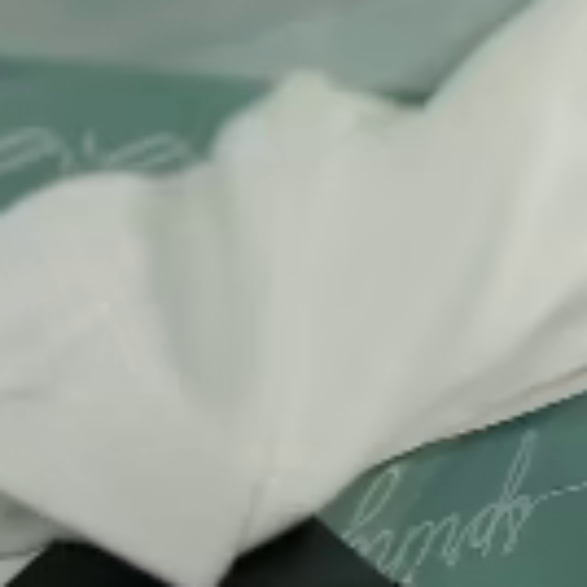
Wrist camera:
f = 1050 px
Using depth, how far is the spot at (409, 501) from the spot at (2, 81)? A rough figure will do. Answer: 0.19 m.
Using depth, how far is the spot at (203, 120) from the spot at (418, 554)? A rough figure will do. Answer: 0.17 m.
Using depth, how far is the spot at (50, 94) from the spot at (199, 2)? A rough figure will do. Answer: 0.04 m.
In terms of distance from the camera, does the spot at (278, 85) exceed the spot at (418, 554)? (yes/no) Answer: No.
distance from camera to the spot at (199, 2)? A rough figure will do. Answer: 0.24 m.
